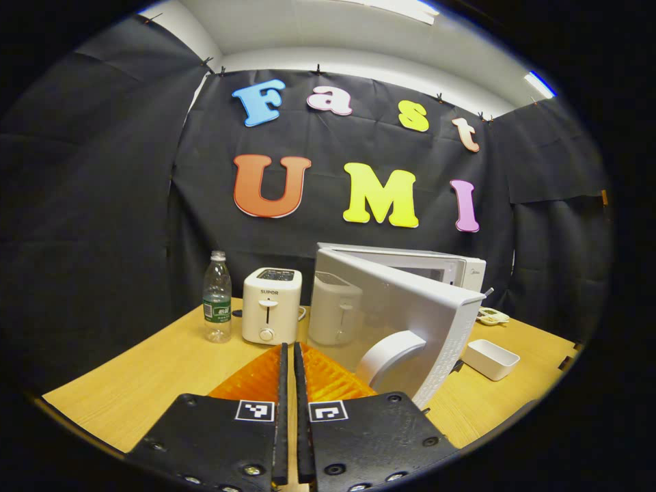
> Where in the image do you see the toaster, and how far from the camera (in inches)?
(270, 303), 15.1 inches
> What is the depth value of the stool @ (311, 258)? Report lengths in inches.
Not in view
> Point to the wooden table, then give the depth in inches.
(153, 383), 6.9 inches
